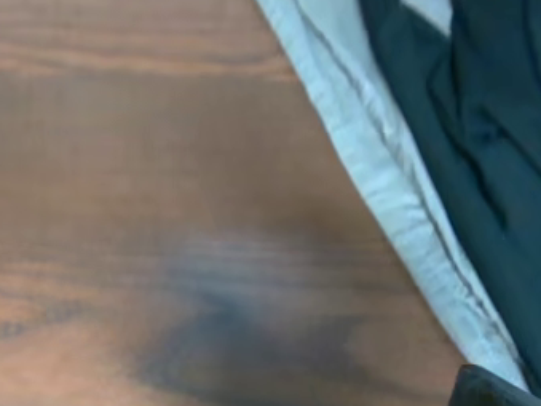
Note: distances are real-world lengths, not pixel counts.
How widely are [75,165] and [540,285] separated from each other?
10.93 inches

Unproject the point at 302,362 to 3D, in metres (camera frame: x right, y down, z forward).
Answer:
(0.016, 0.085, 0.280)

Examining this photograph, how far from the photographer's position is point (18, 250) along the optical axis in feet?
0.94

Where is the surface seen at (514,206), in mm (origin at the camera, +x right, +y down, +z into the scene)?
(139, 3, 321)

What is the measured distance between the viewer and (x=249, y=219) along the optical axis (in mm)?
321

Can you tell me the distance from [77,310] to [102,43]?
8.35 inches

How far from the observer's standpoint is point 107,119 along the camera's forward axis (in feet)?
1.14

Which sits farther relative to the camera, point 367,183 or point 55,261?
point 367,183

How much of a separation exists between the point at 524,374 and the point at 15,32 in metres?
0.40

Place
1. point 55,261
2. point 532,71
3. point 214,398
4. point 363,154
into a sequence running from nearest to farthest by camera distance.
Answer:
1. point 214,398
2. point 55,261
3. point 363,154
4. point 532,71

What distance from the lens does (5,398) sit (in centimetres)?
24.5

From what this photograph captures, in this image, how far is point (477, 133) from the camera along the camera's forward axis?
35.0cm

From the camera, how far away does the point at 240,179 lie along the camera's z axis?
1.103ft

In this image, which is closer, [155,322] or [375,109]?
[155,322]

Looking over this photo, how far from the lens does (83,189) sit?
315 mm

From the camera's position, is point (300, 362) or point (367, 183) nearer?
point (300, 362)

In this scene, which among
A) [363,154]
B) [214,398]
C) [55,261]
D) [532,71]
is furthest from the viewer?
[532,71]

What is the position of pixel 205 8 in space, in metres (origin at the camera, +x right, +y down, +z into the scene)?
(-0.054, -0.157, 0.418)

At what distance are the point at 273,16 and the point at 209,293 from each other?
0.24 meters

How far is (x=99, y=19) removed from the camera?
1.299 feet

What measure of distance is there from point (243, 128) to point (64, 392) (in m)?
0.20

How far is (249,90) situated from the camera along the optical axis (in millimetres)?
378

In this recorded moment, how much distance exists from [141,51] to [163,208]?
0.14 metres
